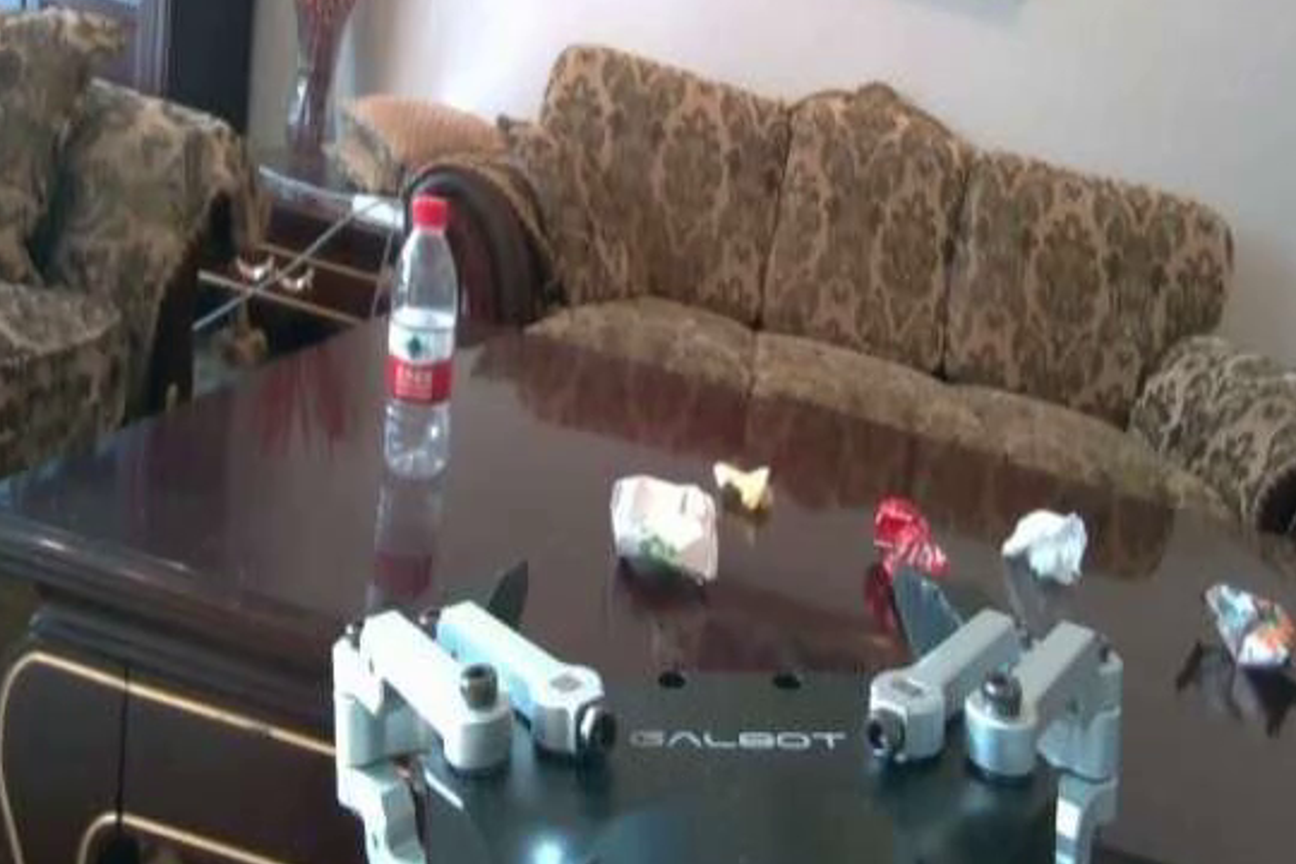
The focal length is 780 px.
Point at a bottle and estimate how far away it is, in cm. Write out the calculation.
Position in the image: (418, 342)
Edges: (387, 334), (454, 338)
Size in pixels = sqrt((454 - 387)**2 + (338 - 334)**2) = 67 px
Real size ~ 6.3 cm
Depth = focal length * real size / size in pixels = 780 * 6.3 / 67 = 73.3 cm
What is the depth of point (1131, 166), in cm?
248.2
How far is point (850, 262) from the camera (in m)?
2.27
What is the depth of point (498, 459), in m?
0.87
